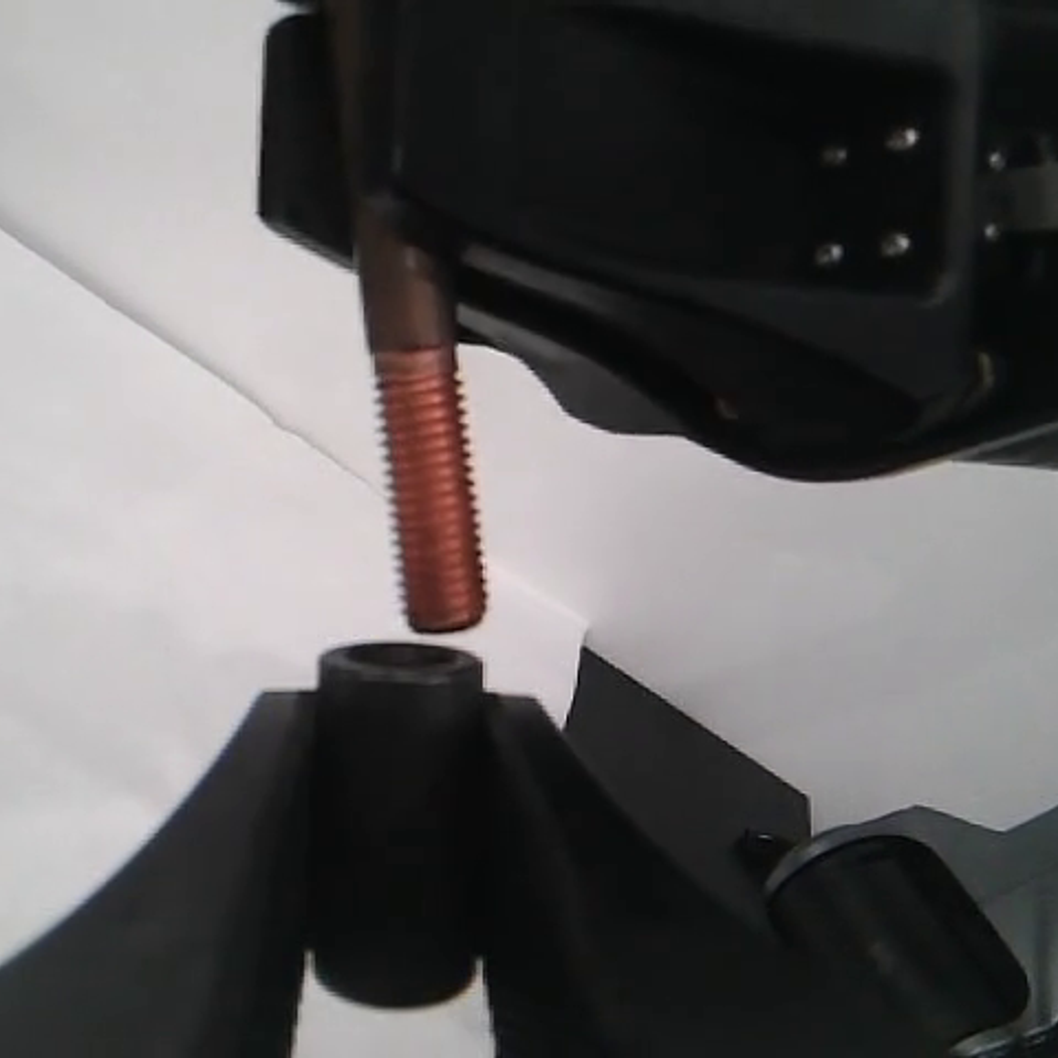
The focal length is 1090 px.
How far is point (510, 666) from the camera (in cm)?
66.2
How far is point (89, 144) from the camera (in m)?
0.731
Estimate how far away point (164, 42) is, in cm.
68.7
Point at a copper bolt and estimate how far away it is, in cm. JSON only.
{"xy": [424, 486], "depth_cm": 10.3}
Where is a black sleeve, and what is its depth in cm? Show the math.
Pixel: (397, 858)
Edge pixels: (394, 1008), (404, 645)
Span in the image = sqrt((404 - 394)**2 + (1008 - 645)**2) = 363 px
True span ~ 3.4 cm
Depth = focal length * true span / span in the image = 1090 * 3.4 / 363 = 10.2 cm
